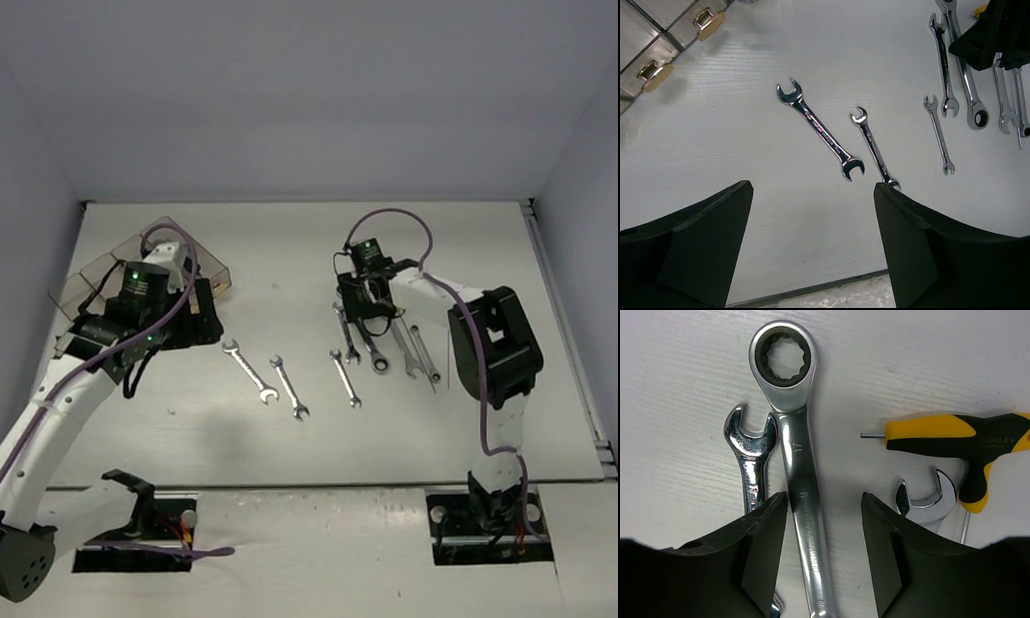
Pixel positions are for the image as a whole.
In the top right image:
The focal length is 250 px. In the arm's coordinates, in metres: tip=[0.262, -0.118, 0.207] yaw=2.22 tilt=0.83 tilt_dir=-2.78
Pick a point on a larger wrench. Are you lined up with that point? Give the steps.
Larger wrench: at (820, 130)
Spot straight below the gripper: (775, 157)
Gap right in the picture ≈ 0.061 m
Gap up in the picture ≈ 0.037 m
Picture right, in the arm's axes = (cos(yaw), sin(yaw)) = (cos(2.22), sin(2.22)) = (-0.605, 0.797)
Picture up, in the arm's axes = (-sin(yaw), cos(yaw)) = (-0.797, -0.605)
Move = gap right * picture right + gap up * picture up = 0.061 * (-0.605, 0.797) + 0.037 * (-0.797, -0.605) = (-0.066, 0.026) m
Target = tip + move = (0.262, -0.118) + (-0.066, 0.026) = (0.196, -0.092) m
Length of the move = sqrt((-0.066)^2 + 0.026^2) = 0.071 m
Lined up (within 0.02 m)? 0.071 >= 0.02, so no
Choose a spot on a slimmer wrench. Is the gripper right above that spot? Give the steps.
Slimmer wrench: at (875, 150)
Spot straight below the gripper: (775, 157)
Gap right in the picture ≈ 0.146 m
Gap up in the picture ≈ 0.009 m
Picture right, in the arm's axes = (cos(yaw), sin(yaw)) = (cos(2.22), sin(2.22)) = (-0.605, 0.797)
Picture up, in the arm's axes = (-sin(yaw), cos(yaw)) = (-0.797, -0.605)
Move = gap right * picture right + gap up * picture up = 0.146 * (-0.605, 0.797) + 0.009 * (-0.797, -0.605) = (-0.096, 0.111) m
Target = tip + move = (0.262, -0.118) + (-0.096, 0.111) = (0.166, -0.007) m
Length of the move = sqrt((-0.096)^2 + 0.111^2) = 0.147 m
Lined up (within 0.02 m)? 0.147 >= 0.02, so no
